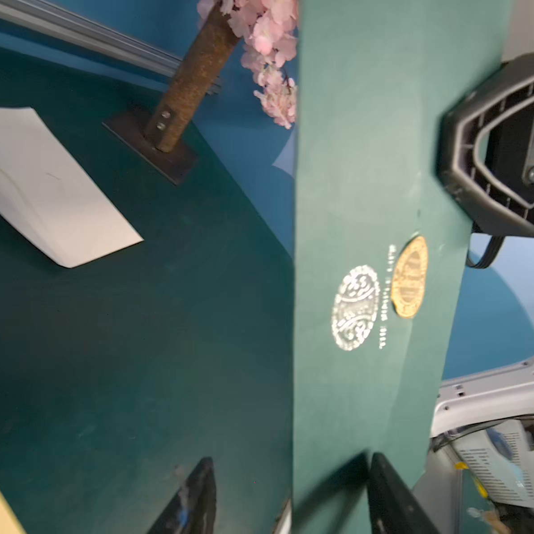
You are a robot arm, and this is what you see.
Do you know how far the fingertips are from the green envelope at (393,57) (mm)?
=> That's about 106 mm.
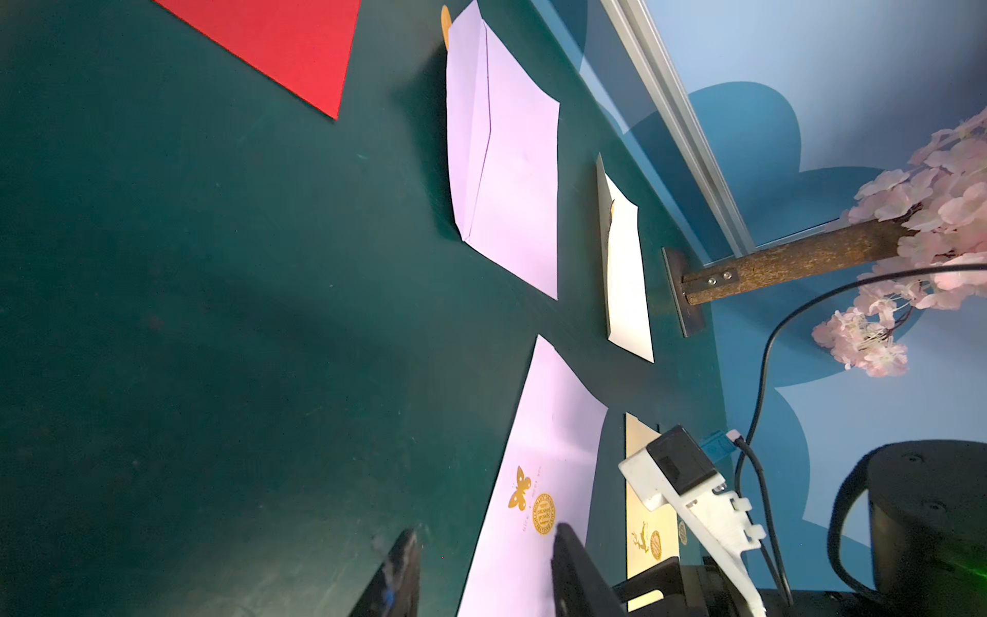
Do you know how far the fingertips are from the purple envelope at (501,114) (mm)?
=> That's about 295 mm.
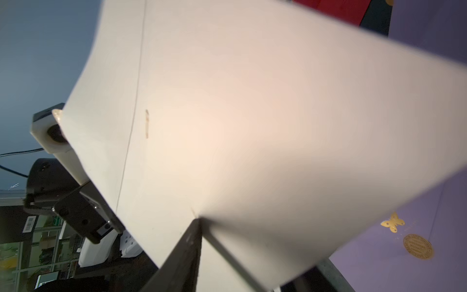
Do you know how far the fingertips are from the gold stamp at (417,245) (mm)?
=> That's about 269 mm.
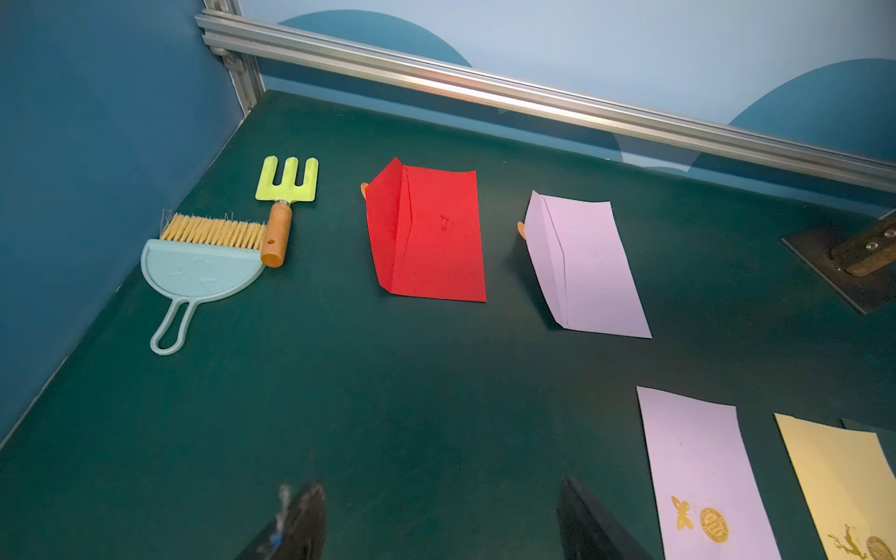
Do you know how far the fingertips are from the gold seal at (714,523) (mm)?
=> That's about 329 mm.
